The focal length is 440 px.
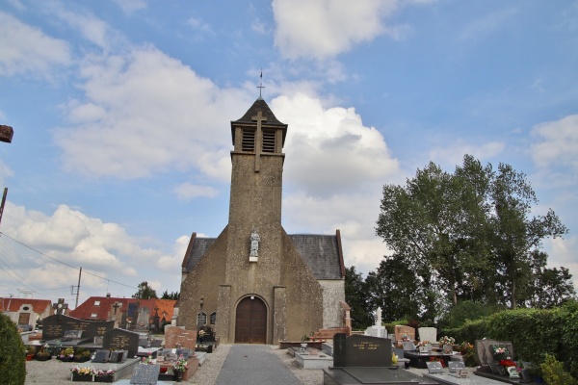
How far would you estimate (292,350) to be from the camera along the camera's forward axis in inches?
784

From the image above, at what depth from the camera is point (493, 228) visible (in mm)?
34531

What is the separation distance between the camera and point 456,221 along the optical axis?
35812mm

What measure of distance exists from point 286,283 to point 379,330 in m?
8.01

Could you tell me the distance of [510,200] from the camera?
117 feet

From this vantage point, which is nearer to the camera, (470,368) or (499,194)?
(470,368)

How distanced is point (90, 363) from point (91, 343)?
18.3 feet

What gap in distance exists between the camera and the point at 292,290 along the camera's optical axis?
89.9ft

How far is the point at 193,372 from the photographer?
14.0 meters

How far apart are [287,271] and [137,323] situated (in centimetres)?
1748

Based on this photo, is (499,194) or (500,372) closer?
(500,372)

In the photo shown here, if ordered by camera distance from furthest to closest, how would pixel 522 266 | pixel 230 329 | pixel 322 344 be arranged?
pixel 522 266, pixel 230 329, pixel 322 344

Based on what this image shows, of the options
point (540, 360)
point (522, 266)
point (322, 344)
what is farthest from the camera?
point (522, 266)

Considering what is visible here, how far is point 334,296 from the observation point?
109 feet

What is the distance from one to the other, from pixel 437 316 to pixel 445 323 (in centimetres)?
261

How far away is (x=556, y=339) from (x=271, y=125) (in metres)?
20.1

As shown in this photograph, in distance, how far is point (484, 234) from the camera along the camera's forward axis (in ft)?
113

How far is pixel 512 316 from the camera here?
1714 centimetres

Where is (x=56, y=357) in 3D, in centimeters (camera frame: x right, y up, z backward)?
(-840, -596, -1590)

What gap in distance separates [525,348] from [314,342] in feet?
33.5

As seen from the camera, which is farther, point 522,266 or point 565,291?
point 565,291

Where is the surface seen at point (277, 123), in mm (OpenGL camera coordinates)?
(-735, 4571, -29234)

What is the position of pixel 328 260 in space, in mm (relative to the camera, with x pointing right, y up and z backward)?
(3205, -5444, -35312)
